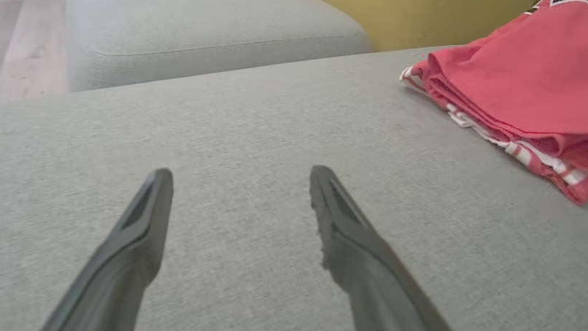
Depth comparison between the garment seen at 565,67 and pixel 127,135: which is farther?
the garment seen at 565,67
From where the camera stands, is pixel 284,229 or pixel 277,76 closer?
pixel 284,229
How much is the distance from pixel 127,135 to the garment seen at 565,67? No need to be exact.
about 34 cm
